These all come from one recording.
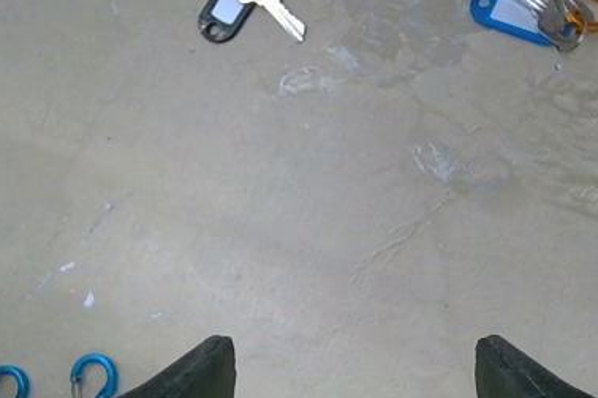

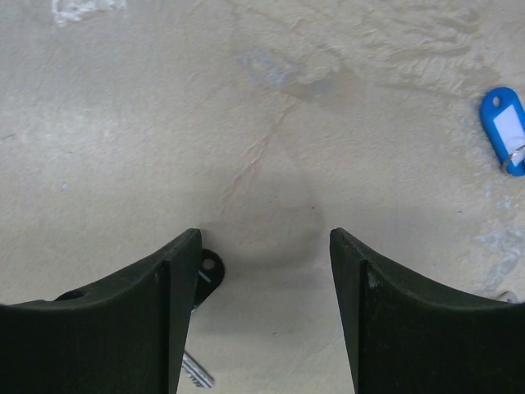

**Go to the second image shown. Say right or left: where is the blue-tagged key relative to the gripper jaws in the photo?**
Right

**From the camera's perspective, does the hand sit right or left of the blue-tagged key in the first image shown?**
Left

